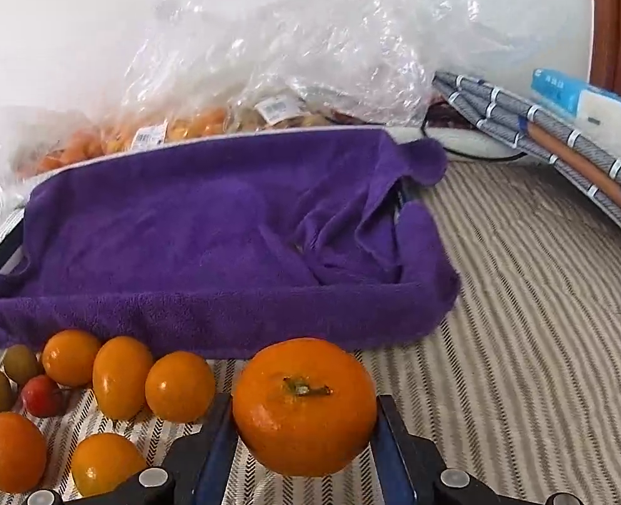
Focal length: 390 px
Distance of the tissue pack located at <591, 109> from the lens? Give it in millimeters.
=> 282 millimeters
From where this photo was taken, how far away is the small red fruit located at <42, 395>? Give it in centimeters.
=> 15.5 centimeters
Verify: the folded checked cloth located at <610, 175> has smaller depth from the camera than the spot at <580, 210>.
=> yes
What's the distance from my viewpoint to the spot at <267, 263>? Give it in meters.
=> 0.234 meters
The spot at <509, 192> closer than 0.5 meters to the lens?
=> yes
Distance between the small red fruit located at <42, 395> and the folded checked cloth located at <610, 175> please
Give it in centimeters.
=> 39.9 centimeters
